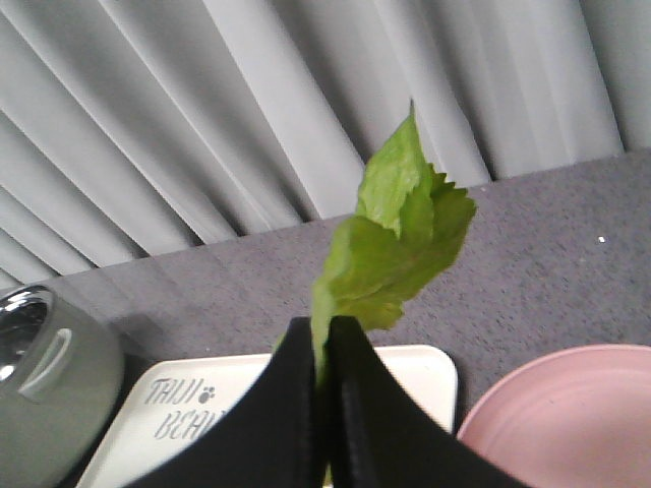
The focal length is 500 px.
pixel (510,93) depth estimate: 511 mm.
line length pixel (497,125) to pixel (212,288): 419 mm.
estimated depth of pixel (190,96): 588 mm.
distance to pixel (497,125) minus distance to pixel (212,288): -156 mm.
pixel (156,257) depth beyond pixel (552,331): 455 mm.
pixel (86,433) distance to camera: 534 mm.
